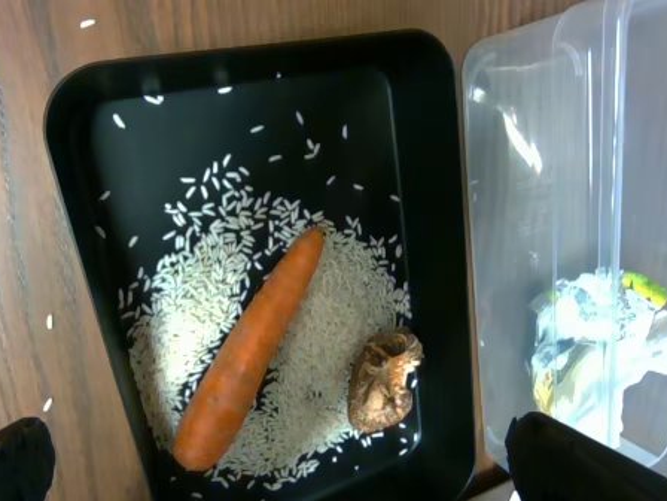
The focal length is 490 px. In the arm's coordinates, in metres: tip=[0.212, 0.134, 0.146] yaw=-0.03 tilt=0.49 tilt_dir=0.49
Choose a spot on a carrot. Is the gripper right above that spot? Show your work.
Carrot: pixel (213, 416)
Spot straight below the gripper: (144, 277)
Offset right in the picture ≈ 0.025 m
Offset up in the picture ≈ -0.065 m
Picture right, in the arm's axes = (cos(yaw), sin(yaw)) = (cos(-0.03), sin(-0.03)) = (1.000, -0.030)
Picture up, in the arm's axes = (-sin(yaw), cos(yaw)) = (0.030, 1.000)
Move = offset right × picture right + offset up × picture up = 0.025 × (1.000, -0.030) + (-0.065) × (0.030, 1.000) = (0.023, -0.066) m
Target = tip + move = (0.212, 0.134) + (0.023, -0.066) = (0.235, 0.068) m
Length of the move = √(0.023² + (-0.066)²) = 0.070 m
Lined up (within 0.02 m)? 0.070 ≥ 0.02, so no
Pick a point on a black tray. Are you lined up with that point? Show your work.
Black tray: pixel (369, 82)
Spot straight below the gripper: (144, 277)
Offset right in the picture ≈ 0.122 m
Offset up in the picture ≈ 0.096 m
Picture right, in the arm's axes = (cos(yaw), sin(yaw)) = (cos(-0.03), sin(-0.03)) = (1.000, -0.030)
Picture up, in the arm's axes = (-sin(yaw), cos(yaw)) = (0.030, 1.000)
Move = offset right × picture right + offset up × picture up = 0.122 × (1.000, -0.030) + 0.096 × (0.030, 1.000) = (0.125, 0.092) m
Target = tip + move = (0.212, 0.134) + (0.125, 0.092) = (0.337, 0.226) m
Length of the move = √(0.125² + 0.092²) = 0.155 m
Lined up (within 0.02 m)? 0.155 ≥ 0.02, so no
